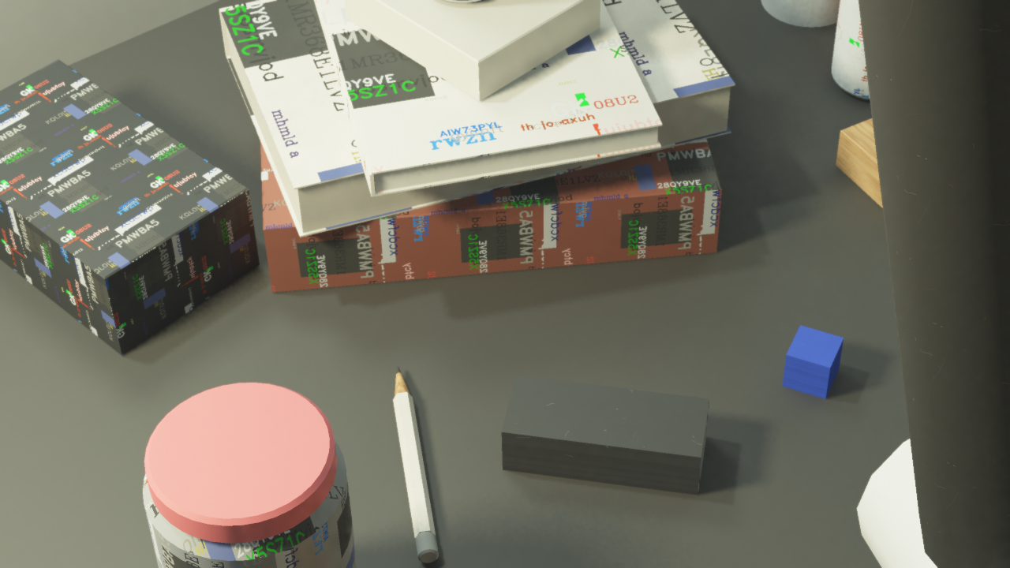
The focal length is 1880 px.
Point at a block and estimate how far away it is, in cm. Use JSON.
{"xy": [813, 361], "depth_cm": 95.1}
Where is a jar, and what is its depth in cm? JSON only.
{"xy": [248, 483], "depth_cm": 76.0}
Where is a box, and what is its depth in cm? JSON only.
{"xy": [113, 210], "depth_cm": 99.2}
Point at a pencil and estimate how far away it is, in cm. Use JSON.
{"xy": [414, 472], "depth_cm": 92.0}
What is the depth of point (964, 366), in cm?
62.5
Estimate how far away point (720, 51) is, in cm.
117.9
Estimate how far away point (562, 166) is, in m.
1.021
